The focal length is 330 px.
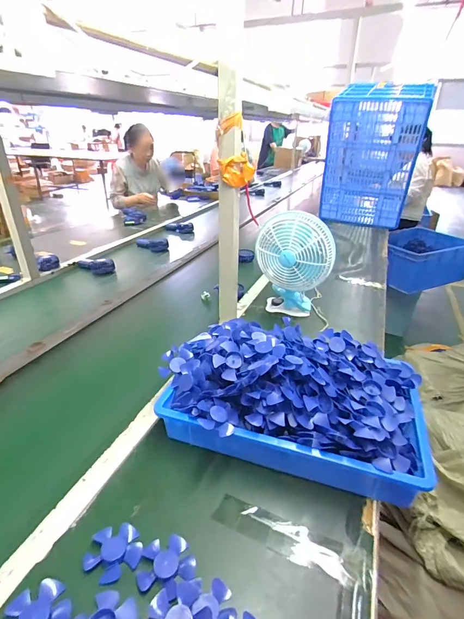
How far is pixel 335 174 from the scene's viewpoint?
168.8cm

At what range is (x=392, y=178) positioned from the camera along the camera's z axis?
1.626 metres

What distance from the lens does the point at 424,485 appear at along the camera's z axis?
451mm

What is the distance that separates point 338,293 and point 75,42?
97.4cm

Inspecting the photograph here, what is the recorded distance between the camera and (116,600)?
15.23 inches

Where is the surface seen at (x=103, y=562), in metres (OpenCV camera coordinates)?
(-0.163, 0.321, 0.425)

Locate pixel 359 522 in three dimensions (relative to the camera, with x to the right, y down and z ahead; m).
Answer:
(0.184, 0.308, 0.484)

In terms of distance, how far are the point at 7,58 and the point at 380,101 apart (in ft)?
5.181

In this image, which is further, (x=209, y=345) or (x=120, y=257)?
(x=120, y=257)

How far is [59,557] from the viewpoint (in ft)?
1.414

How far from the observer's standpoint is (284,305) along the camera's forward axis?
99.3 cm

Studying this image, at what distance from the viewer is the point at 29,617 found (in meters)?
0.373

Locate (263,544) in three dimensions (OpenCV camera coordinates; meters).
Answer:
(0.044, 0.324, 0.462)

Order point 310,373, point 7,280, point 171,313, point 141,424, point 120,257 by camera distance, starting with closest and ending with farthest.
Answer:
point 310,373 → point 141,424 → point 171,313 → point 7,280 → point 120,257

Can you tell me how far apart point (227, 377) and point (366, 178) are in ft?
4.892

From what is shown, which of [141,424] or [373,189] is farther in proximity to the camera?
[373,189]

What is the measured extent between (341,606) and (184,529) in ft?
0.733

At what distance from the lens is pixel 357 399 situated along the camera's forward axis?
1.772 ft

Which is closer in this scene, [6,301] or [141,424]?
[141,424]

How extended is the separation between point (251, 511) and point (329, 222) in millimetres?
1625

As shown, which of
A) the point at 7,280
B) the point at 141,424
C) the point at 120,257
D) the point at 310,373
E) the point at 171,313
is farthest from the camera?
the point at 120,257

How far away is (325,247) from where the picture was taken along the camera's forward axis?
81.9 cm

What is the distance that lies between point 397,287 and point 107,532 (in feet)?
5.875
